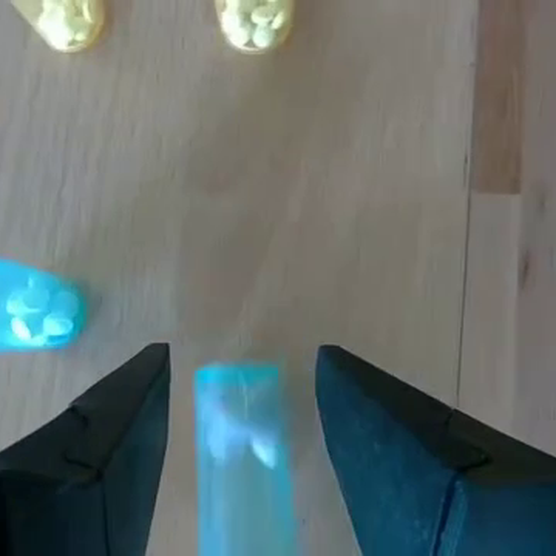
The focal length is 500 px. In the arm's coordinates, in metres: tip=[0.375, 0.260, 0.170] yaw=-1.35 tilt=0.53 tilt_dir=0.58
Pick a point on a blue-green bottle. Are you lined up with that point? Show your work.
Blue-green bottle: at (243, 433)
Spot straight below the gripper: (266, 366)
Offset right in the image ≈ -0.006 m
Offset up in the image ≈ -0.018 m
Image right, in the arm's axes = (cos(yaw), sin(yaw)) = (cos(-1.35), sin(-1.35)) = (0.219, -0.976)
Image up, in the arm's axes = (-sin(yaw), cos(yaw)) = (0.976, 0.219)
Move = offset right × image right + offset up × image up = -0.006 × (0.219, -0.976) + (-0.018) × (0.976, 0.219) = (-0.019, 0.002) m
Target = tip + move = (0.375, 0.260) + (-0.019, 0.002) = (0.356, 0.262) m
Distance to move = √((-0.019)² + 0.002²) = 0.019 m
Lined up (within 0.02 m)? 0.019 < 0.02, so yes
